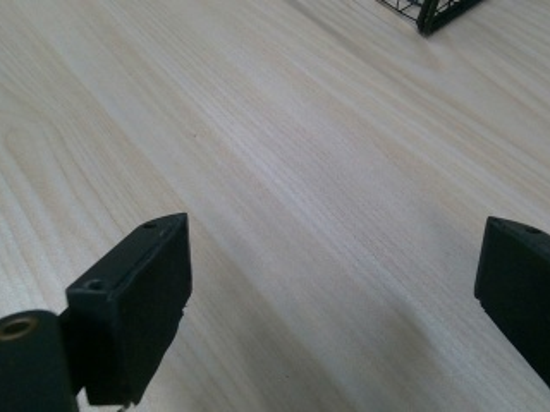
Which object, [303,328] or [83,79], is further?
[83,79]

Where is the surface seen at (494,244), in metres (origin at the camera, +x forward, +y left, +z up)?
(0.086, -0.052, -0.009)

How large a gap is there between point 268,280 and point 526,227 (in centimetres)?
8.1

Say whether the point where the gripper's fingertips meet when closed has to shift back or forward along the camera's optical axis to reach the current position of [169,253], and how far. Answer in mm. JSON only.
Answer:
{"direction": "back", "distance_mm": 30}

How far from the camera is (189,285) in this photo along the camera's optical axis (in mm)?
95

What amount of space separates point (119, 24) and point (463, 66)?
0.564 ft

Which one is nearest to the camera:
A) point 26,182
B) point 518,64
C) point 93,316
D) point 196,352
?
point 93,316

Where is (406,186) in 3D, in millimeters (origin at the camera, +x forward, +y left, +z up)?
(147, -53, 8)

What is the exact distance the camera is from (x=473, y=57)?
178 millimetres

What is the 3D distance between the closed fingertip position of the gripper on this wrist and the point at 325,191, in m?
0.038

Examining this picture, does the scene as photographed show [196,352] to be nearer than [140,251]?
No

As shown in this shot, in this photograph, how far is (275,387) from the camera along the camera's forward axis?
11.7 cm

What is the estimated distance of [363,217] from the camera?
0.142 m

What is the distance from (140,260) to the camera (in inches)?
2.85

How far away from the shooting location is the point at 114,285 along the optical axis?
0.064m

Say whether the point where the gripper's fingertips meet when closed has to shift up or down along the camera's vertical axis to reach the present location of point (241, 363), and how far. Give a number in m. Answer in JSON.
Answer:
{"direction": "down", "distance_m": 0.044}

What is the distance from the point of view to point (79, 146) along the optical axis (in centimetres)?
16.0

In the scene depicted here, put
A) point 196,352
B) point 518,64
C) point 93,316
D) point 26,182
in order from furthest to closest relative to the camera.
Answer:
1. point 518,64
2. point 26,182
3. point 196,352
4. point 93,316

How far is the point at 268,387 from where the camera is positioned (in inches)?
4.63

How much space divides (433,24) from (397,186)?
0.096 meters

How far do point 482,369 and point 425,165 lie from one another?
3.08 inches

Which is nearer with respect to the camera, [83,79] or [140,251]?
[140,251]

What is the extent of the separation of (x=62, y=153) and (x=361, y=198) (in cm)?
12.4

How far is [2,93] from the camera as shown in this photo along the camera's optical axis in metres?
0.174

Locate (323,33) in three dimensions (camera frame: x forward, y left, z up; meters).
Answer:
(0.186, -0.025, 0.087)

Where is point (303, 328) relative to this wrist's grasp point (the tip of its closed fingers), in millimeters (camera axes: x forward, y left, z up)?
(13, 6, -35)

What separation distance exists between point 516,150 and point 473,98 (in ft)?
0.102
